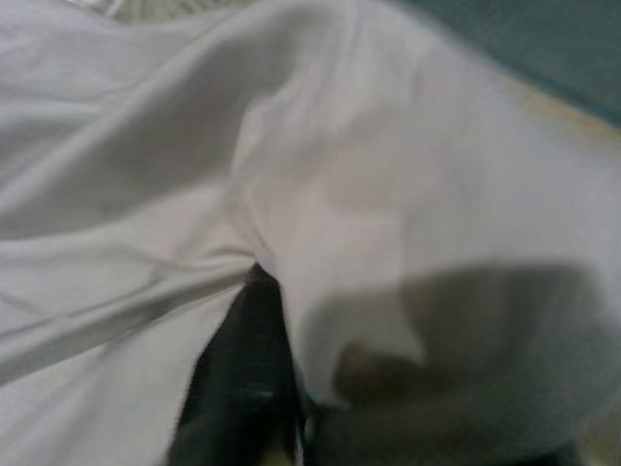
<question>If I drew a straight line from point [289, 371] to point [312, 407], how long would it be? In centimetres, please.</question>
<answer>1 cm</answer>
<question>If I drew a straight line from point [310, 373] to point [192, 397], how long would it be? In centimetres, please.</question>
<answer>2 cm</answer>
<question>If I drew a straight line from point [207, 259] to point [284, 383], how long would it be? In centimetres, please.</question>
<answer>4 cm</answer>
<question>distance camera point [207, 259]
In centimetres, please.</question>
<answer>9 cm</answer>
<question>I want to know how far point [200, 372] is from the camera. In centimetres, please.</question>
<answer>7 cm</answer>
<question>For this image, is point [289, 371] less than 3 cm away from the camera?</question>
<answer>No</answer>
